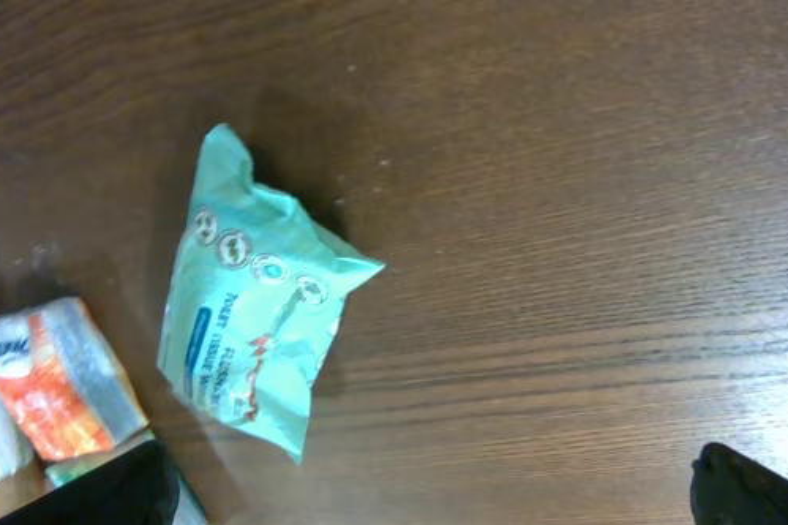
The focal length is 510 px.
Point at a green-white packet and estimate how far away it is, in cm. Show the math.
Position in the image: (269, 271)
Opposite edges: (178, 258), (336, 325)
Apparent size = √((336 − 178)² + (325 − 258)²) = 172 px
Physical size ≈ 6.6 cm
Distance from the camera = focal length × physical size ÷ apparent size = 510 × 6.6 ÷ 172 = 19.6 cm
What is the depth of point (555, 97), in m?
0.18
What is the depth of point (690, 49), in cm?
16.9
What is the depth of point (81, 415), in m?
0.24
